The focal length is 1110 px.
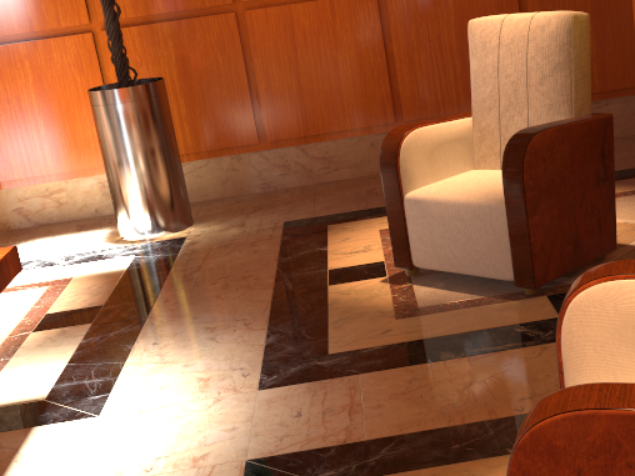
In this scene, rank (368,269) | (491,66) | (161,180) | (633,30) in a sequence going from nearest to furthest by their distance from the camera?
(491,66)
(368,269)
(161,180)
(633,30)

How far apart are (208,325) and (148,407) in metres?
0.76

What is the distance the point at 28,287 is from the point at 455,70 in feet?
8.80

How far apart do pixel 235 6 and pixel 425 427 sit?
384cm

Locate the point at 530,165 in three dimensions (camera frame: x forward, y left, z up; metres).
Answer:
(3.84, -0.75, 0.26)

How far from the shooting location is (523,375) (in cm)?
330

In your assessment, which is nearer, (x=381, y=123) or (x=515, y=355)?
(x=515, y=355)

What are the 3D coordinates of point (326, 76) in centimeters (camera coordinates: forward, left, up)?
(642, -6, 93)

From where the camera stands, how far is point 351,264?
480 centimetres

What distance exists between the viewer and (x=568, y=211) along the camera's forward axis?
4.00 metres

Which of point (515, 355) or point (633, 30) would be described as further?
point (633, 30)

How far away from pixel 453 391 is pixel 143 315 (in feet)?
5.62

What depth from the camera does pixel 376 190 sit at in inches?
242

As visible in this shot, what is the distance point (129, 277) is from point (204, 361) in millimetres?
1381

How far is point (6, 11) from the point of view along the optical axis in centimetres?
636

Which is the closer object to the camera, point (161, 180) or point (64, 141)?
point (161, 180)

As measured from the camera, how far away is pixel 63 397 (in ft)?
12.5

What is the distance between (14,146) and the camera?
6.54m

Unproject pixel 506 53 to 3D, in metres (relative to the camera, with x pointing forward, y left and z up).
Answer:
(4.30, -0.74, 0.73)

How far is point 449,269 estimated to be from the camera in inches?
167

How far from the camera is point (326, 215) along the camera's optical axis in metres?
5.76

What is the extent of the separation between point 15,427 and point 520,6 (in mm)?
3953

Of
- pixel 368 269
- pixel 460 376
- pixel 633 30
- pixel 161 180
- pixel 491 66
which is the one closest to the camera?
pixel 460 376
